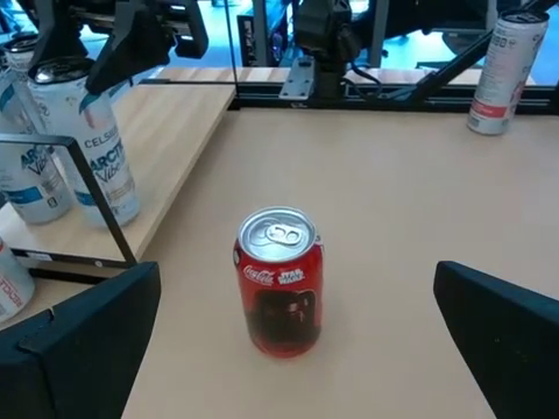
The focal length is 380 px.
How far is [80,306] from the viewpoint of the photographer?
0.245ft

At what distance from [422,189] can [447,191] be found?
32mm

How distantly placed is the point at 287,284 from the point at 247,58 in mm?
2295

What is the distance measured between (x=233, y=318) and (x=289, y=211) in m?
0.142

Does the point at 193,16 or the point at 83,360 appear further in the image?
the point at 193,16

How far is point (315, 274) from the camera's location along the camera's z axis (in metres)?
0.269

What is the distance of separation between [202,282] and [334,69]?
442 millimetres

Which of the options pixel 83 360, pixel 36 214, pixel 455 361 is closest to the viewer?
pixel 83 360

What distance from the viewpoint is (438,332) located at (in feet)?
1.144

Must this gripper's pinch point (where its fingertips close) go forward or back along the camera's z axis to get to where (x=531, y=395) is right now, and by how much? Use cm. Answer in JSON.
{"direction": "back", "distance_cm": 3.4}

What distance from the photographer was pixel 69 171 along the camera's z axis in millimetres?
342

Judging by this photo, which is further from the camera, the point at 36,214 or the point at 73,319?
the point at 36,214

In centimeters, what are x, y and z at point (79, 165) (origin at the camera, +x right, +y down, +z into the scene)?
(-15.5, -3.4, 28.6)

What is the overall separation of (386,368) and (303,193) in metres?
0.255

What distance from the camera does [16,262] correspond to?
36.7cm

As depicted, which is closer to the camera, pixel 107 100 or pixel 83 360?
pixel 83 360

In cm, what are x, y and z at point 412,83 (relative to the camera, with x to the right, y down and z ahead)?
(25.2, -24.0, 72.9)

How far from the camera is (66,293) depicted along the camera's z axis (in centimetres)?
39.6

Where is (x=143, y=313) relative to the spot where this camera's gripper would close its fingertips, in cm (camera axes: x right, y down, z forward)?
(-3.9, 0.6, -1.7)

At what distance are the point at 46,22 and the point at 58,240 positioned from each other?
21.1 cm

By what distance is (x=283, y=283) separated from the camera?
0.258 meters

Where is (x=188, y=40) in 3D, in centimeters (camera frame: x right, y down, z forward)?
(-8.6, -16.0, 35.3)

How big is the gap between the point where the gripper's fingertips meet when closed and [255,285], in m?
0.159

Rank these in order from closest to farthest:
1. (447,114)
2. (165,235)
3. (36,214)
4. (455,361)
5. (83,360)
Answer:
1. (83,360)
2. (455,361)
3. (36,214)
4. (165,235)
5. (447,114)

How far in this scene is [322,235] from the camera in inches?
17.79

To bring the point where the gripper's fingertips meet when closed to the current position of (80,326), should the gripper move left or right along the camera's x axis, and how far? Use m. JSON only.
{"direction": "left", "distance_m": 0.042}

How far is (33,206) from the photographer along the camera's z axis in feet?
1.279
